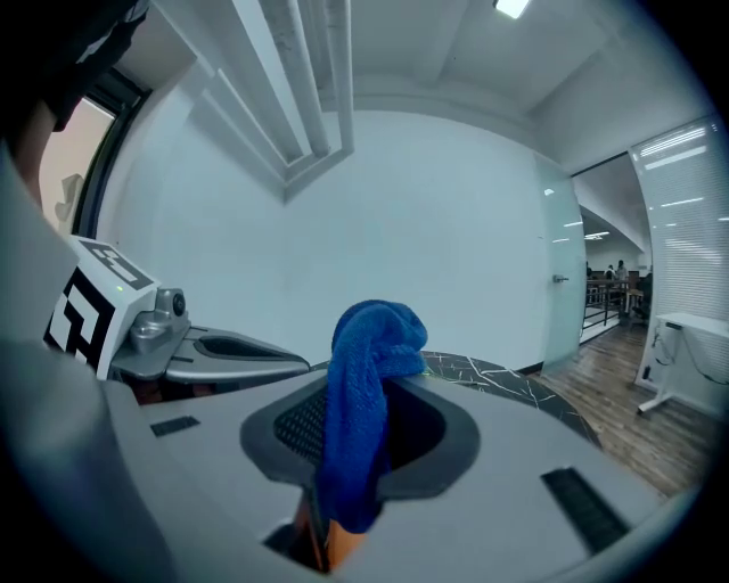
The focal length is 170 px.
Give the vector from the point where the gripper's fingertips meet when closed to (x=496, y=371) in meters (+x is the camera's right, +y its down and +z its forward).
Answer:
(0.444, 0.227, 0.350)

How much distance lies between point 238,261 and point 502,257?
1.855m

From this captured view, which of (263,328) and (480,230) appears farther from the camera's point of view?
(480,230)

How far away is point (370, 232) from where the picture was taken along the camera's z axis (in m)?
1.210

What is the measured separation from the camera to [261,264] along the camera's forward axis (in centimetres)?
96.5

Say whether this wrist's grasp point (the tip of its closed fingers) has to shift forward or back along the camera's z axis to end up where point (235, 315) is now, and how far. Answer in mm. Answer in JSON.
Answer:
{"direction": "forward", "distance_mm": 623}

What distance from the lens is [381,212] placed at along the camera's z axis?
3.964 ft

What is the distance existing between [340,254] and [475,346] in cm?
128.5

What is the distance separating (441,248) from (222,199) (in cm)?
138.4

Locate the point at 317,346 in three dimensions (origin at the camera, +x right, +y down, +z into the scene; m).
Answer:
(-0.354, 0.436, 1.210)

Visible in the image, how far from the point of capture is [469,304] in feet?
3.926

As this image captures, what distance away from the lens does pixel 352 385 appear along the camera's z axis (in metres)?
0.081

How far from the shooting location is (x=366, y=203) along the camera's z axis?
1210mm

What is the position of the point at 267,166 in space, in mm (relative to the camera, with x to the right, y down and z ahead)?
(-689, -856, 962)

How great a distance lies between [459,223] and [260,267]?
1455 millimetres

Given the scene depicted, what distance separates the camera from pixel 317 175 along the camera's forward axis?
1.224 meters

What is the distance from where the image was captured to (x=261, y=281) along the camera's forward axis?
0.961 m

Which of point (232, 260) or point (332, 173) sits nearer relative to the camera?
point (232, 260)

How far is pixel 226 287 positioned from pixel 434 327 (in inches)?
51.84

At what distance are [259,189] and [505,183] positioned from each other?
2.044 metres

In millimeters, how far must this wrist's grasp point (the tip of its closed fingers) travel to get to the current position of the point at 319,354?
1236

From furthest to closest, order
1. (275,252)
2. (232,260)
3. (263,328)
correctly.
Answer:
(275,252) > (263,328) > (232,260)

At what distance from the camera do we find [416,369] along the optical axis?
0.099 metres

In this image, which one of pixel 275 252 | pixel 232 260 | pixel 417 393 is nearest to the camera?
pixel 417 393

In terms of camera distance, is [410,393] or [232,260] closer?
[410,393]

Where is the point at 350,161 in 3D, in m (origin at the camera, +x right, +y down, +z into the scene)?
(-0.121, -1.043, 1.216)

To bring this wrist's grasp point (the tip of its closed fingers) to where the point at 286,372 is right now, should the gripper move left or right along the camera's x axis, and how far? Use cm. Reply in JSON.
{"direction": "left", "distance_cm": 5.1}
